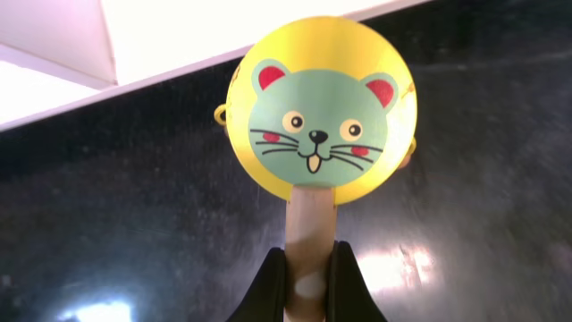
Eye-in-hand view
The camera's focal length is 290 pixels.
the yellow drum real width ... 2.0 inches
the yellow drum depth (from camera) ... 3.0 inches
